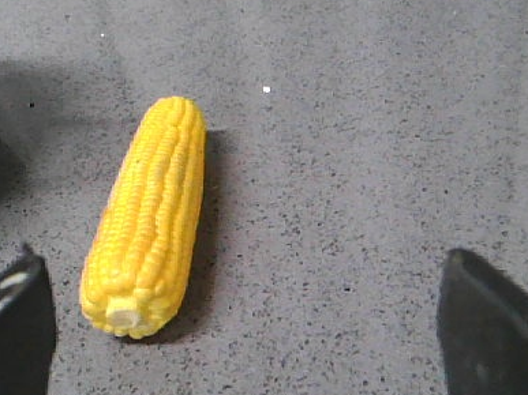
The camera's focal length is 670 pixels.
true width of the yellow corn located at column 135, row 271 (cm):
4.6
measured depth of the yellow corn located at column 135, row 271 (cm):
29.6
